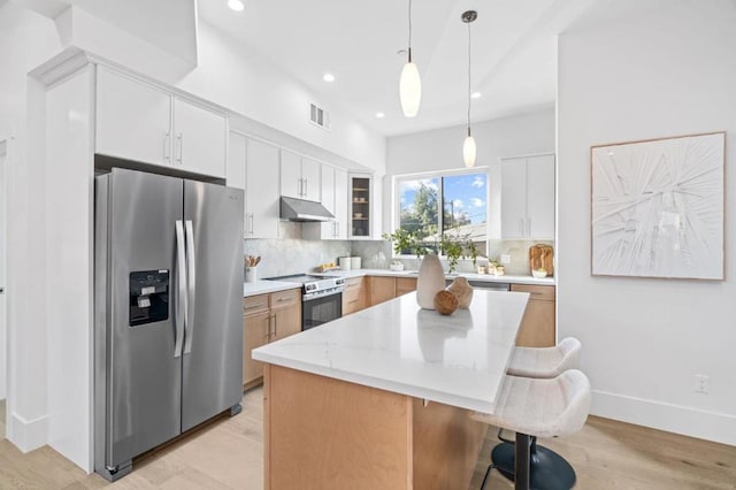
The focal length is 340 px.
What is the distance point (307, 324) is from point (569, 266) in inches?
102

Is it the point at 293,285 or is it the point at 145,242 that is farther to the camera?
the point at 293,285

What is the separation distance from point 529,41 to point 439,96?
113 centimetres

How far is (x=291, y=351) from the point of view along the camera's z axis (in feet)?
4.34

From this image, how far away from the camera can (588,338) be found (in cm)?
280

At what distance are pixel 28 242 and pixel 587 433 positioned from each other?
4114 mm

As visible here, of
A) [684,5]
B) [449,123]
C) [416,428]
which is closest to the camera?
[416,428]

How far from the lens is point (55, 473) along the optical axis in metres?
2.00

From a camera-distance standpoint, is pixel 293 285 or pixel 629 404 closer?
pixel 629 404

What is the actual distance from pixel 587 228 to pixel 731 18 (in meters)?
1.68

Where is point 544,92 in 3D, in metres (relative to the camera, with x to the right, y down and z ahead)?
(1.98, -1.71, 3.79)

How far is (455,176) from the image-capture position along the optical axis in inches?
199

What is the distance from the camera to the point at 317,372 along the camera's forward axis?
3.87ft

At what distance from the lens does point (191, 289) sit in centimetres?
229

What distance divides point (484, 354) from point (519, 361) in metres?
0.74

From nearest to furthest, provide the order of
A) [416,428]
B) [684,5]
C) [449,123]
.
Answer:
[416,428]
[684,5]
[449,123]

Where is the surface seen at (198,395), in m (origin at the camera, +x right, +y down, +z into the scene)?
(-1.20, 1.07, 2.40)

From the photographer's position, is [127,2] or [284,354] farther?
[127,2]

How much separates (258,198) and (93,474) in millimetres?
2398

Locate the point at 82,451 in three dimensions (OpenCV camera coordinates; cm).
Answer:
(-172, 124, 203)

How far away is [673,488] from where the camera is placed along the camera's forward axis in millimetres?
1910

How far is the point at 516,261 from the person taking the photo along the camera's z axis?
4.43 meters

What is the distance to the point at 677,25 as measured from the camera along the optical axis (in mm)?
2506
